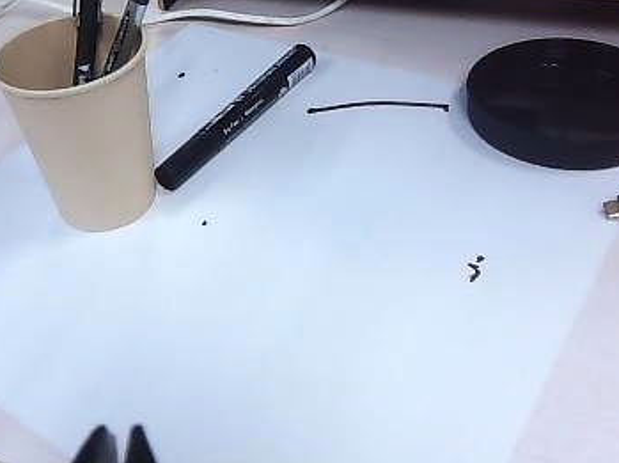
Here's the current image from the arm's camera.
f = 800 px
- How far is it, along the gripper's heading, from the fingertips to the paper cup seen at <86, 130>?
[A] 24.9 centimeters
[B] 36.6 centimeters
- [A]
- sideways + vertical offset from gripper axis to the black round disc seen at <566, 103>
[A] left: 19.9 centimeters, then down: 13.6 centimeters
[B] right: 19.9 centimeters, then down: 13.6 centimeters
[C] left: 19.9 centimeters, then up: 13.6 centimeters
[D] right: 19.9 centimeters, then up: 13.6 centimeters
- [B]
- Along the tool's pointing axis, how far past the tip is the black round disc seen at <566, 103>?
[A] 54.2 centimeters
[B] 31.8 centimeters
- [B]
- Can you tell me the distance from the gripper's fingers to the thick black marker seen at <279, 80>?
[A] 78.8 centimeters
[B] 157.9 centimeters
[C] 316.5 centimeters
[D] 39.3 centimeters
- [D]
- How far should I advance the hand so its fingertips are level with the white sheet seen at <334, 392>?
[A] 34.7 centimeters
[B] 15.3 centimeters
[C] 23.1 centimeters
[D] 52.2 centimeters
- [B]
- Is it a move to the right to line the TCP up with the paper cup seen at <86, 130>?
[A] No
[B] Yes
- [A]
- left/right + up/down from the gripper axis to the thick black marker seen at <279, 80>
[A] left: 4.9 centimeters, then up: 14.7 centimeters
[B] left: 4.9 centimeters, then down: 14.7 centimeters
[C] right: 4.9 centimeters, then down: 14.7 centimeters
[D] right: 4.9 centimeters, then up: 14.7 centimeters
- [C]
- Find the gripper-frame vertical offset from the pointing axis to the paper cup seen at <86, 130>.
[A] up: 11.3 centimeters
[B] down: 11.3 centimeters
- [B]
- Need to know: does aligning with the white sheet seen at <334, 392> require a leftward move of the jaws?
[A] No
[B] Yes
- [A]
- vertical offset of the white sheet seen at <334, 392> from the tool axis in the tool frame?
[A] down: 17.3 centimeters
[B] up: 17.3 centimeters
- [A]
